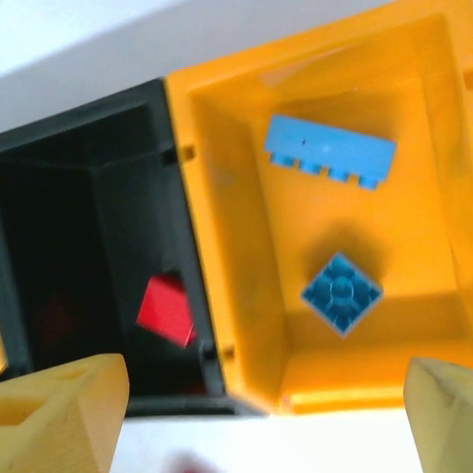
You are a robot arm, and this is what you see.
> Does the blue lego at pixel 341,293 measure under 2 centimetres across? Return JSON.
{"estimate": false}
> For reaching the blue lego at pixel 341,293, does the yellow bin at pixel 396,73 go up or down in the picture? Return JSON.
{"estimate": "down"}
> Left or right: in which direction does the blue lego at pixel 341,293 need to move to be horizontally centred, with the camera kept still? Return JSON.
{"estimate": "left"}
